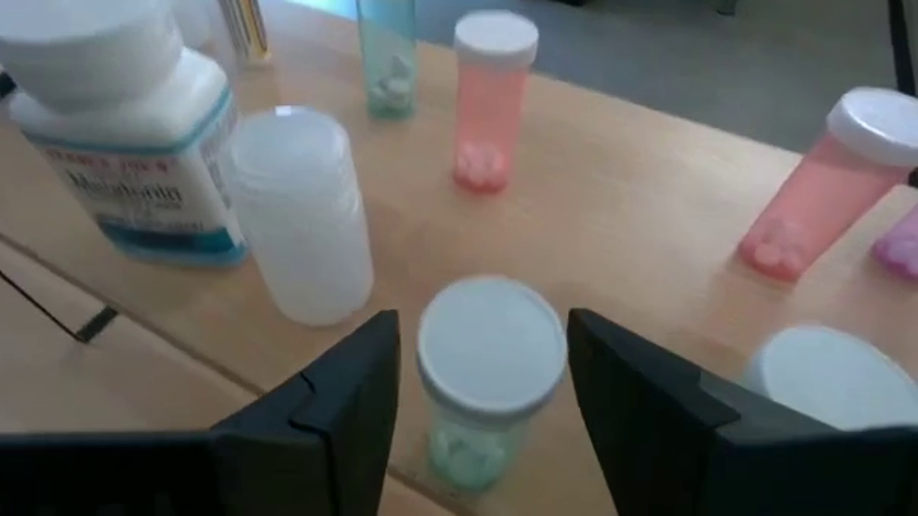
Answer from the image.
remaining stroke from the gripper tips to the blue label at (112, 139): 0.029 m
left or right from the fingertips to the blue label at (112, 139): left
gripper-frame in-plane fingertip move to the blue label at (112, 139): 0.096 m to the left, then 0.038 m up
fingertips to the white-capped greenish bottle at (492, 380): 0.028 m
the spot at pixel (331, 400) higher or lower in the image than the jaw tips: lower
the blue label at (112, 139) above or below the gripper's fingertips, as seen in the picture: above
